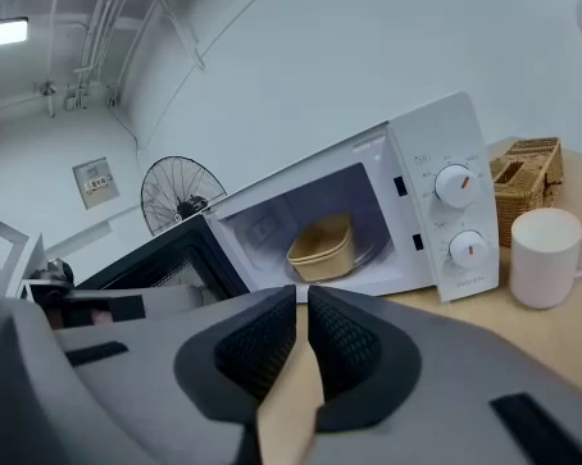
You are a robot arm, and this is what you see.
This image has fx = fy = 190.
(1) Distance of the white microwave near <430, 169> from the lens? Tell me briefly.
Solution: Around 16.1 cm.
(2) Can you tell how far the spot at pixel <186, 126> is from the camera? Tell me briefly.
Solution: Roughly 155.6 cm from the viewpoint.
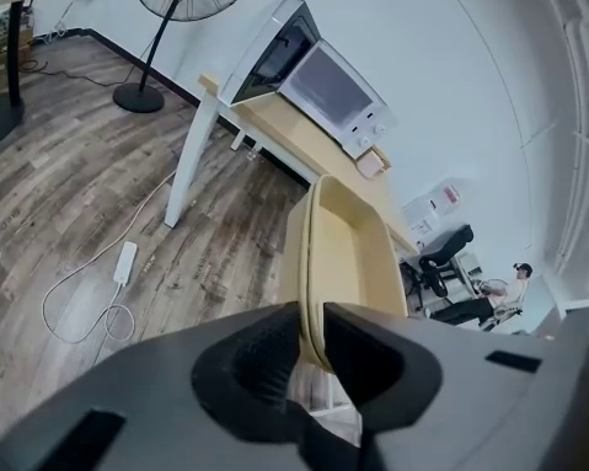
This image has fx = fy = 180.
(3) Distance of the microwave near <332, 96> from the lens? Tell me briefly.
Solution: Around 59.5 cm.
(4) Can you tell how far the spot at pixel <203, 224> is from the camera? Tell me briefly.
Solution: Roughly 106.9 cm from the viewpoint.
